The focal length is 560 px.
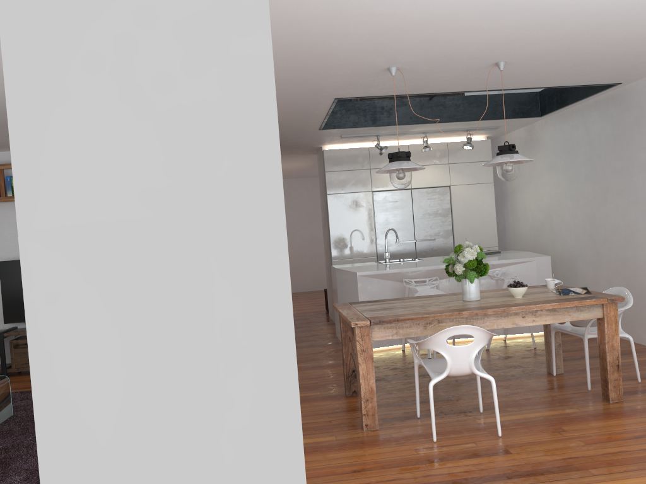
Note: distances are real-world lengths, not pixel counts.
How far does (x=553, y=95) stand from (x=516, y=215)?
77.6 inches

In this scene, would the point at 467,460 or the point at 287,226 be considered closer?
the point at 467,460

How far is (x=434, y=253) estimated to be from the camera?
790cm

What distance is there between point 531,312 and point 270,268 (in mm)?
2653

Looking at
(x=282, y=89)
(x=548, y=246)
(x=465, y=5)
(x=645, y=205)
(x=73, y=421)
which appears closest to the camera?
(x=73, y=421)

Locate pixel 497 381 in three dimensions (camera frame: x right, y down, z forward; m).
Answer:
(1.43, 1.14, 4.57)

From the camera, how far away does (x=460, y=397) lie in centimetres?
424

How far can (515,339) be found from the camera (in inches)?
238

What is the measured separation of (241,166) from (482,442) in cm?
250

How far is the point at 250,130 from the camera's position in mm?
1716

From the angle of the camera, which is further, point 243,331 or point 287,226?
point 287,226

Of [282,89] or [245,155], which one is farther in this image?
[282,89]

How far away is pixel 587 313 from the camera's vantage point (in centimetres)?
386

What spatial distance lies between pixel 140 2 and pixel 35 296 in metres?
0.93

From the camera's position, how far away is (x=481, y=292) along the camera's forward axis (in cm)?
458

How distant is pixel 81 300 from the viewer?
1.67 metres

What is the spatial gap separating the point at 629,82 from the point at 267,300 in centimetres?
497

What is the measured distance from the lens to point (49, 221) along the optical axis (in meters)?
1.66

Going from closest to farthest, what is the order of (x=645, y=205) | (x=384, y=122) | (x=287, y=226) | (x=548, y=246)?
(x=645, y=205), (x=384, y=122), (x=548, y=246), (x=287, y=226)

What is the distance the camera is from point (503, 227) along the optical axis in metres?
8.35

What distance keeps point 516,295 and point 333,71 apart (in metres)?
2.14

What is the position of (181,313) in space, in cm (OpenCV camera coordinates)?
(-43, 22, 170)

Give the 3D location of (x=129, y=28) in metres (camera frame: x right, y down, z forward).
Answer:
(-0.58, -0.64, 1.67)
